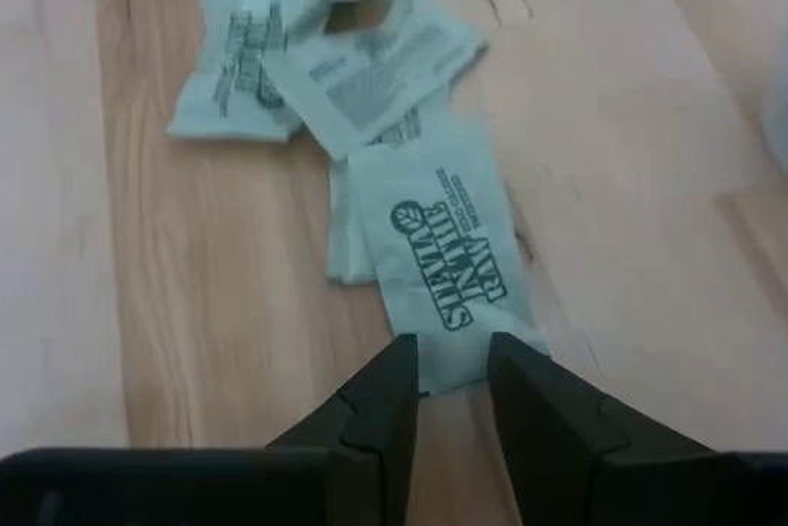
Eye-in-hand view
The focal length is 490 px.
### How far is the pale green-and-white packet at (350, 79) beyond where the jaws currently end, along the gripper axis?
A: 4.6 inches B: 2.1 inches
B: 2.1 inches

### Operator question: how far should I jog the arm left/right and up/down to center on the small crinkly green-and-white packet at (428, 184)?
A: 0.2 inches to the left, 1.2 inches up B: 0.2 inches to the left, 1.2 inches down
A: 0.2 inches to the left, 1.2 inches up

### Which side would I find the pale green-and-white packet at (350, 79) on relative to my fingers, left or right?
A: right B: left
B: left

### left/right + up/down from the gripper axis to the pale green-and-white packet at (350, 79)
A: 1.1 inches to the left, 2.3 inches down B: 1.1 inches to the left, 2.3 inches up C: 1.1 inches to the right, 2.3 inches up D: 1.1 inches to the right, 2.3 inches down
B: 1.1 inches to the left, 2.3 inches up

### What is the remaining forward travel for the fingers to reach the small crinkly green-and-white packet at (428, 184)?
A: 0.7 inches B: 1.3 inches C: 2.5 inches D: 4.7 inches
B: 1.3 inches

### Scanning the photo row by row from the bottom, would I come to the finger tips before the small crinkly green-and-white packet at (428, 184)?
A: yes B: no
A: yes

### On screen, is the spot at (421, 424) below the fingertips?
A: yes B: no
A: yes

